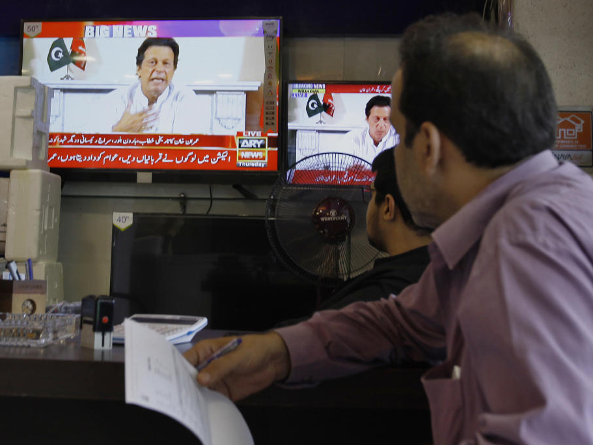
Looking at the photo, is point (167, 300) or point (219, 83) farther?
point (219, 83)

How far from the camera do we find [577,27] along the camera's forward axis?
1.91 meters

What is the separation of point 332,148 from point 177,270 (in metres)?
1.13

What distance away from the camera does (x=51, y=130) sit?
9.58ft

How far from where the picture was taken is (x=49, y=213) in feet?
8.55

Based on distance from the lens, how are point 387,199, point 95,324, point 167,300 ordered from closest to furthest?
point 95,324 < point 387,199 < point 167,300

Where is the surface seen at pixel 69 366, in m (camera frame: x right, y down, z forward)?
(-0.40, 0.25, 0.93)

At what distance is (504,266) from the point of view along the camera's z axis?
1.76 feet

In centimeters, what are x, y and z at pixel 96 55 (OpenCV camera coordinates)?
(-112, -94, 295)

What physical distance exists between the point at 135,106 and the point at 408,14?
5.42 feet

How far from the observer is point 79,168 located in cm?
291

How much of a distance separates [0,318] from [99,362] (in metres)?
0.36

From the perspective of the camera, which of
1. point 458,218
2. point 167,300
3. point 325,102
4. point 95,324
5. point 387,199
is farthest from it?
point 325,102

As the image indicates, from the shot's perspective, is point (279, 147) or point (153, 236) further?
point (279, 147)

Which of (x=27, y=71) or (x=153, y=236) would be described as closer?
(x=153, y=236)

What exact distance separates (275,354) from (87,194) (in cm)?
255

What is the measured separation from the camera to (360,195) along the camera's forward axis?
1.88 metres

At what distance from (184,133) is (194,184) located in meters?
0.34

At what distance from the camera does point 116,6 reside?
3101mm

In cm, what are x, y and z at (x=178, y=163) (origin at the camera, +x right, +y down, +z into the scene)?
(-65, -32, 288)

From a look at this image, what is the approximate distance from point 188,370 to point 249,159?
2.16m

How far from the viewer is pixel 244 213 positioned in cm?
309

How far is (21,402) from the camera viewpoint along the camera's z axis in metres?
1.10
